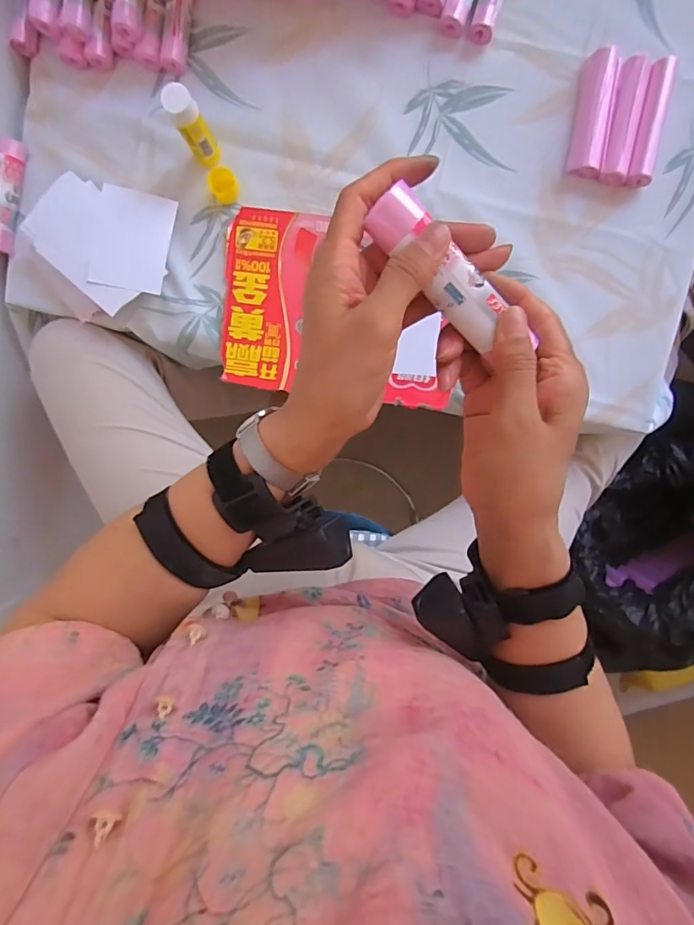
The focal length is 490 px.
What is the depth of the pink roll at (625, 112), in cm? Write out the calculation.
Opposite edges: (638, 55), (612, 184)
True size ≈ 14.2 cm
Size in the image = √((638 − 612)² + (184 − 55)²) = 132 px
Depth = focal length × true size ÷ size in the image = 490 × 14.2 ÷ 132 = 52.7 cm
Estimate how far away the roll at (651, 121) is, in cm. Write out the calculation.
Opposite edges: (666, 56), (637, 187)
True size ≈ 14.2 cm
Size in the image = √((666 − 637)² + (187 − 56)²) = 134 px
Depth = focal length × true size ÷ size in the image = 490 × 14.2 ÷ 134 = 51.9 cm
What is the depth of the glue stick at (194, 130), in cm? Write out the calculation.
Opposite edges: (166, 84), (218, 164)
True size ≈ 9.8 cm
Size in the image = √((218 − 166)² + (164 − 84)²) = 95 px
Depth = focal length × true size ÷ size in the image = 490 × 9.8 ÷ 95 = 50.5 cm
